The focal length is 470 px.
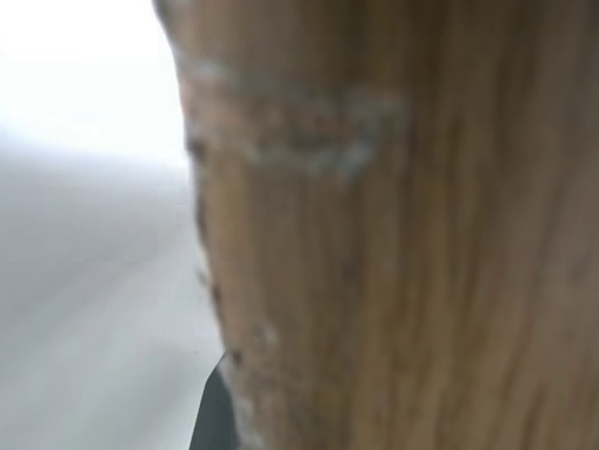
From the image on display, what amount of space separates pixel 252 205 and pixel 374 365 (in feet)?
0.076

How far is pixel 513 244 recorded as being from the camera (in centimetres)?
4.8

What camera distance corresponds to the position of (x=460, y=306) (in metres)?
0.050

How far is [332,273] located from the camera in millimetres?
51

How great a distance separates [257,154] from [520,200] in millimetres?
28

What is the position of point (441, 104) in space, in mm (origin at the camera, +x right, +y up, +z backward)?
(14, 12, -46)

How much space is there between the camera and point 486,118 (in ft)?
0.149

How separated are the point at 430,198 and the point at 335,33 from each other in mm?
19

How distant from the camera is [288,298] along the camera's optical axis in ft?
0.176

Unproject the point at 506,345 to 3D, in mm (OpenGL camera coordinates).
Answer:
(23, -14, -51)

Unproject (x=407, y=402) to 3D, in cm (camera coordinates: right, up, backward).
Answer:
(1.3, -2.1, -5.4)

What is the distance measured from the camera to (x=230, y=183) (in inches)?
2.09

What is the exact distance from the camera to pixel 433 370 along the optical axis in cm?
5.2

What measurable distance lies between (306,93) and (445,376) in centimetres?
3.5

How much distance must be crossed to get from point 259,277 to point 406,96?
0.026 m

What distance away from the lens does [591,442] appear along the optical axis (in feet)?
0.173

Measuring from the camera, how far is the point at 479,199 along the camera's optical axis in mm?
47
